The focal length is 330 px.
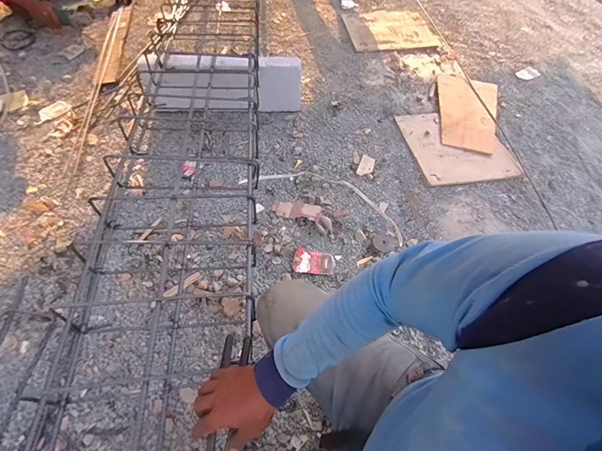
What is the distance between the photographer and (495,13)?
79.03 inches

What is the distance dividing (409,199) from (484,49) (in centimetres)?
122.6

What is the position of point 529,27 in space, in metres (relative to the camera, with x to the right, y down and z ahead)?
(1.359, -1.176, 1.928)

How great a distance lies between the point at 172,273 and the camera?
99.4 centimetres

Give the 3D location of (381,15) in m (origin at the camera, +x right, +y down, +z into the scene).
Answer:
(0.456, -1.185, 1.863)

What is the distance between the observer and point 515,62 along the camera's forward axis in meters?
1.723

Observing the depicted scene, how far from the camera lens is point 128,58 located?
1.574 meters

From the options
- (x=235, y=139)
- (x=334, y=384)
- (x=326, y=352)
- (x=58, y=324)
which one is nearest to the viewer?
(x=326, y=352)

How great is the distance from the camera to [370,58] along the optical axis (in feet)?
5.442

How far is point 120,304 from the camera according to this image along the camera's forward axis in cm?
93.9

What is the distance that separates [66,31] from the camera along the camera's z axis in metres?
1.680

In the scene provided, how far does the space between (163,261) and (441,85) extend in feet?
4.581

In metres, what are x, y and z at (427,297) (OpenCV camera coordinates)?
(0.120, 0.068, 0.310)

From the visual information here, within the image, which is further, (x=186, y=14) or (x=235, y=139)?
(x=186, y=14)

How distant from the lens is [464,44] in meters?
1.784

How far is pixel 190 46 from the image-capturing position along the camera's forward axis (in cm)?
163.1

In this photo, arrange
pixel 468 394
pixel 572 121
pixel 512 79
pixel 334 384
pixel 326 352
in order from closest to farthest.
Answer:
pixel 468 394 → pixel 326 352 → pixel 334 384 → pixel 572 121 → pixel 512 79

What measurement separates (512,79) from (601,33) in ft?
2.909

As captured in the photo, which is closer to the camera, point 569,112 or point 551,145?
point 551,145

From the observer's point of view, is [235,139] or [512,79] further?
[512,79]

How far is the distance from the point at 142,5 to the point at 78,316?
1.759 meters

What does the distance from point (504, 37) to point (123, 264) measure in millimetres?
2210

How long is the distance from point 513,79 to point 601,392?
1941 millimetres
